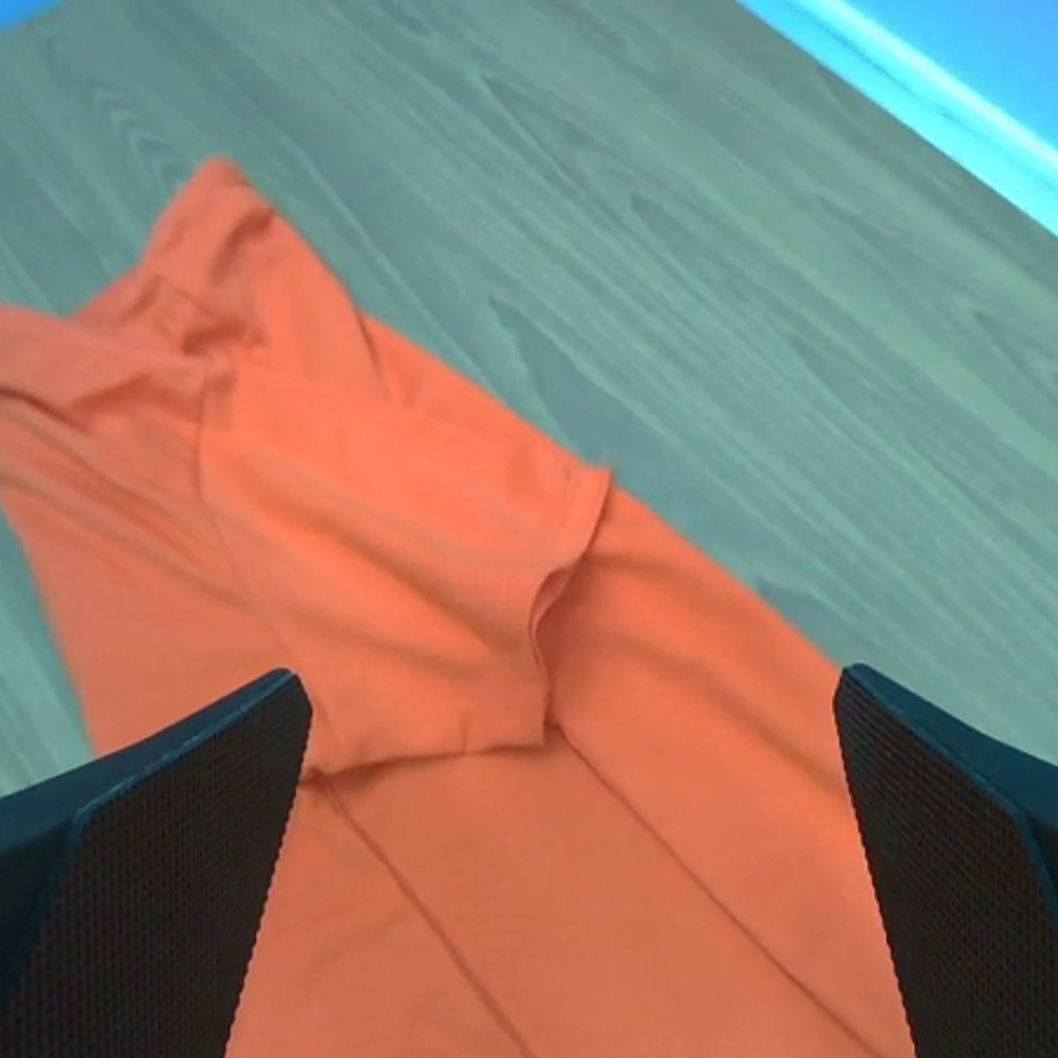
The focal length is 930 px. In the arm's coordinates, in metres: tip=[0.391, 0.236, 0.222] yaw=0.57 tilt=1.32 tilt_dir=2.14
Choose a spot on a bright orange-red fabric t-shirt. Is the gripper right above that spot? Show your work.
Bright orange-red fabric t-shirt: at (572, 894)
Going straight down, the gripper lands at: (594, 873)
Gap right in the image ≈ -0.008 m
Gap up in the image ≈ -0.007 m
Image right, in the arm's axes = (cos(yaw), sin(yaw)) = (cos(0.57), sin(0.57)) = (0.842, 0.540)
Image up, in the arm's axes = (-sin(yaw), cos(yaw)) = (-0.540, 0.842)
Move = gap right × image right + gap up × image up = -0.008 × (0.842, 0.540) + (-0.007) × (-0.540, 0.842) = (-0.003, -0.010) m
Target = tip + move = (0.391, 0.236) + (-0.003, -0.010) = (0.388, 0.226) m
Length of the move = √((-0.003)² + (-0.010)²) = 0.010 m
Lined up (within 0.02 m)? 0.010 < 0.02, so yes
